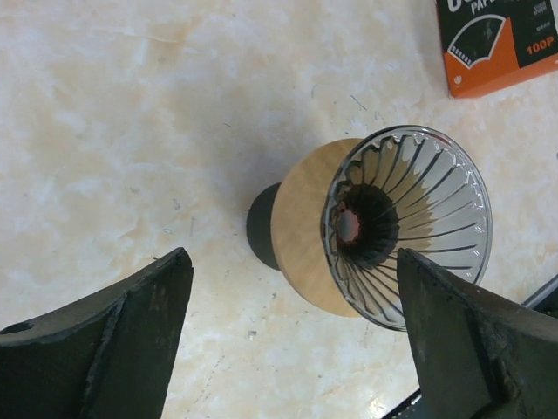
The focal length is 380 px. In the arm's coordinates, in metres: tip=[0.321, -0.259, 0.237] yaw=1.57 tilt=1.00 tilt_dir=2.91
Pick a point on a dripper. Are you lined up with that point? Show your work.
Dripper: pixel (291, 257)
Where the gripper would land if lowered straight down: (214, 250)
Error right in the image ≈ 0.028 m
Error up in the image ≈ -0.002 m
Image right, in the arm's axes = (cos(yaw), sin(yaw)) = (cos(1.57), sin(1.57)) = (0.001, 1.000)
Image up, in the arm's axes = (-sin(yaw), cos(yaw)) = (-1.000, 0.001)
Move = error right · image right + error up · image up = 0.028 · (0.001, 1.000) + (-0.002) · (-1.000, 0.001) = (0.002, 0.028) m
New position = tip + move = (0.321, -0.259) + (0.002, 0.028) = (0.323, -0.231) m
Distance to move = √(0.002² + 0.028²) = 0.028 m
Lined up (within 0.02 m)? 0.028 ≥ 0.02, so no
